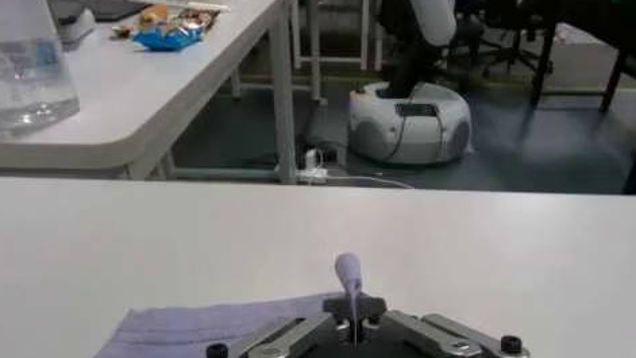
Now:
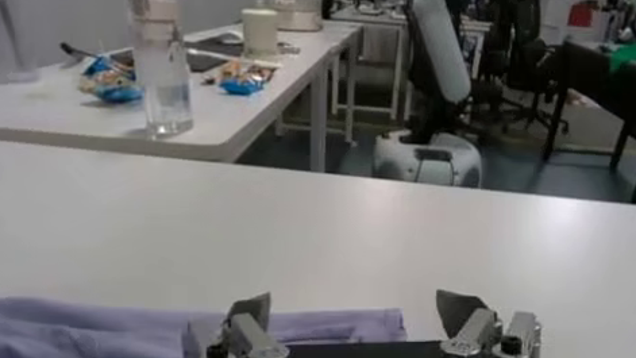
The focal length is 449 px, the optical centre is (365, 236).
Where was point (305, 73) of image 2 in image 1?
[260, 17]
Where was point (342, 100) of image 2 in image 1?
[305, 51]
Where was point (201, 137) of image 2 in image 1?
[92, 127]
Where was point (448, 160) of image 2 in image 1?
[435, 114]
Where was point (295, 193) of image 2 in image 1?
[259, 244]
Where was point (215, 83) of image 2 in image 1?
[130, 36]
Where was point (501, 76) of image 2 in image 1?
[478, 13]
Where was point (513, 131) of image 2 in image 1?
[495, 75]
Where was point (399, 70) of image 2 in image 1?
[366, 14]
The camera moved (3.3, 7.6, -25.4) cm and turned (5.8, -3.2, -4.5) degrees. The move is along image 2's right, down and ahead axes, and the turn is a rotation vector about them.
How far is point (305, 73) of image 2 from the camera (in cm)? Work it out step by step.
Match in image 1: (260, 17)
Lens distortion: small
With the camera's turn undone = (260, 17) rotated by (-5.8, 3.2, 4.5) degrees = (305, 67)
Parallax in y = 67 - 73 = -6 px, too small to triangulate
Depth ≈ 119.8 cm
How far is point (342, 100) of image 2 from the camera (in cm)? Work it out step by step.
Match in image 1: (305, 51)
Lens distortion: small
With the camera's turn undone = (305, 51) rotated by (-5.8, 3.2, 4.5) degrees = (344, 100)
Parallax in x = 344 - 342 = 2 px, too small to triangulate
Depth ≈ 389.1 cm
